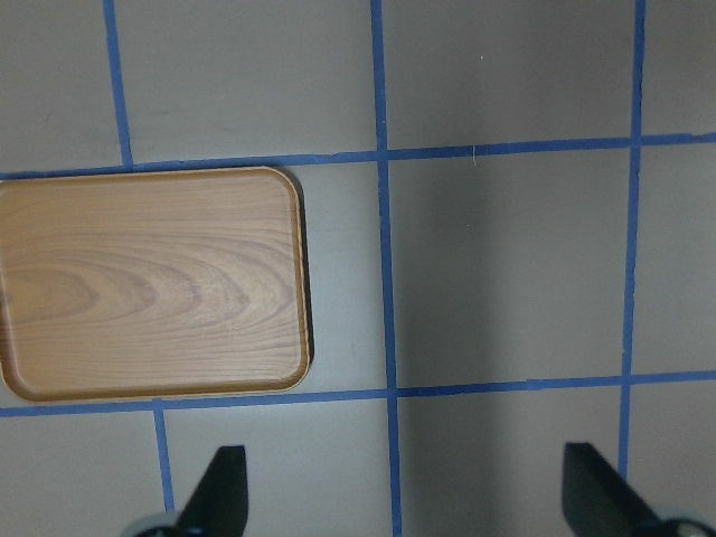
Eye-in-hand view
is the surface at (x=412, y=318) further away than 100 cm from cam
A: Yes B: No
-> B
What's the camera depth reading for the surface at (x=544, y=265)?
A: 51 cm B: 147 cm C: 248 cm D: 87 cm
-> A
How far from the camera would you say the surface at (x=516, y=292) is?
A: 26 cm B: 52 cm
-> B
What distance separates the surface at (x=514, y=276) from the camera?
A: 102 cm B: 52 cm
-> B
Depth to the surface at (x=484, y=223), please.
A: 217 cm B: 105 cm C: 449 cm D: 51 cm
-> D
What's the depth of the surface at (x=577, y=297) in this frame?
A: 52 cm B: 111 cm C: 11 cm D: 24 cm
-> A
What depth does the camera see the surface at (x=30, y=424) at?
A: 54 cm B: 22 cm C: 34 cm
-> A
